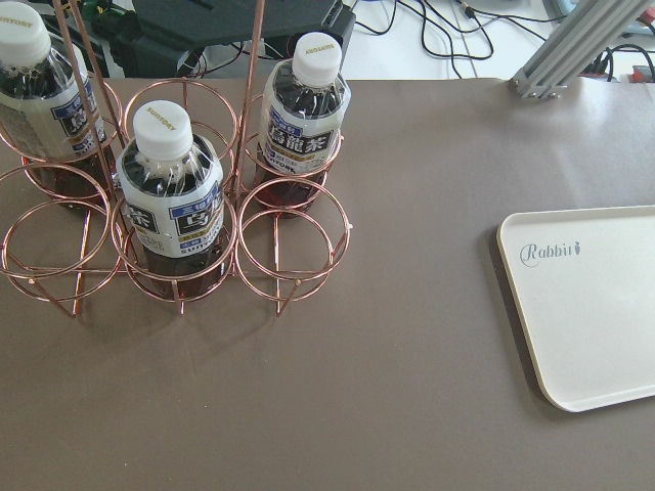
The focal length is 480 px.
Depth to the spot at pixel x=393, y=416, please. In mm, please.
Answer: Maybe 446 mm.
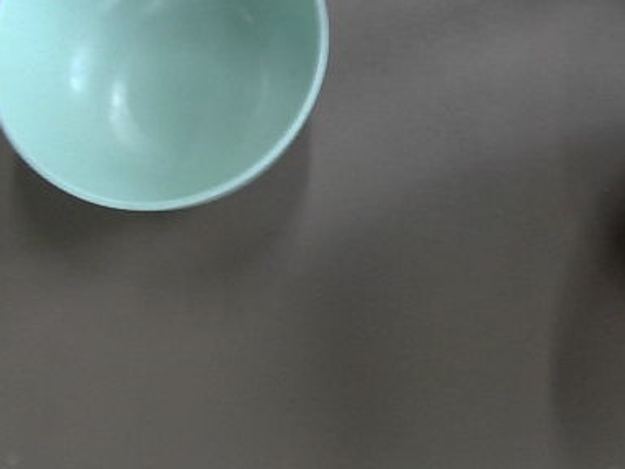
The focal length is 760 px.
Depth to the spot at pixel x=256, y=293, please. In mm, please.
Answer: Maybe 333 mm.
